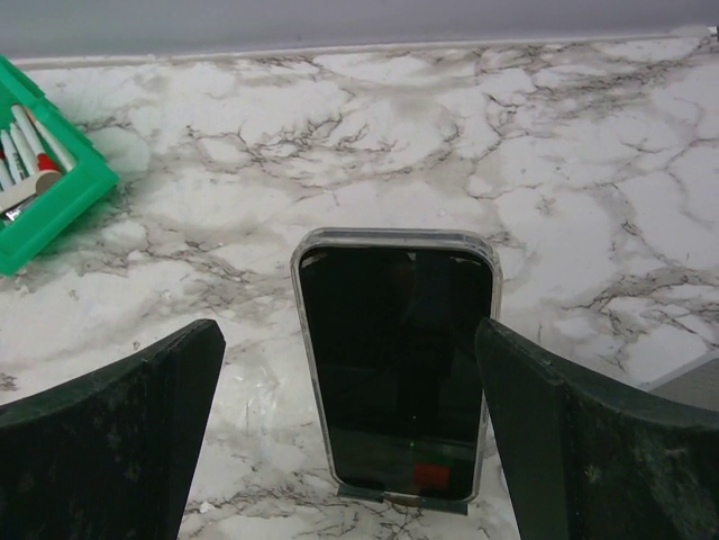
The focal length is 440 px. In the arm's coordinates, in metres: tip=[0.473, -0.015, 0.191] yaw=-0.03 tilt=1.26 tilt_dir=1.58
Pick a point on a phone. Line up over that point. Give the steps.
Phone: pixel (393, 300)
Going straight down, the gripper lands at: (357, 348)
Gap right in the image ≈ 0.017 m
Gap up in the image ≈ 0.013 m
Image right, in the arm's axes = (cos(yaw), sin(yaw)) = (cos(-0.03), sin(-0.03)) = (1.000, -0.030)
Image up, in the arm's axes = (-sin(yaw), cos(yaw)) = (0.030, 1.000)
Move = gap right × image right + gap up × image up = 0.017 × (1.000, -0.030) + 0.013 × (0.030, 1.000) = (0.017, 0.012) m
Goal = tip + move = (0.473, -0.015) + (0.017, 0.012) = (0.490, -0.003) m
Length of the move = √(0.017² + 0.012²) = 0.021 m
Lined up already (within 0.02 m)? 0.021 ≥ 0.02, so no
